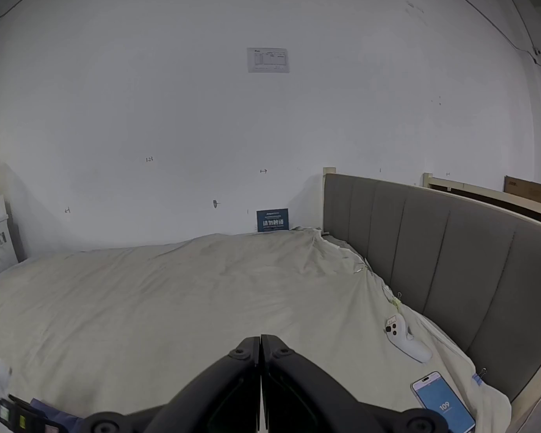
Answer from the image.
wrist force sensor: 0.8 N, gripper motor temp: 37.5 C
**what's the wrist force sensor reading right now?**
The wrist force sensor reads 0.8 N.

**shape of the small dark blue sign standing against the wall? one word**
Rectangular

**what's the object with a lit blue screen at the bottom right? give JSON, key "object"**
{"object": "smartphone"}

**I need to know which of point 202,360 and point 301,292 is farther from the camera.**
Point 301,292.

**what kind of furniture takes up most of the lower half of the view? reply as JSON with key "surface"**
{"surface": "bed"}

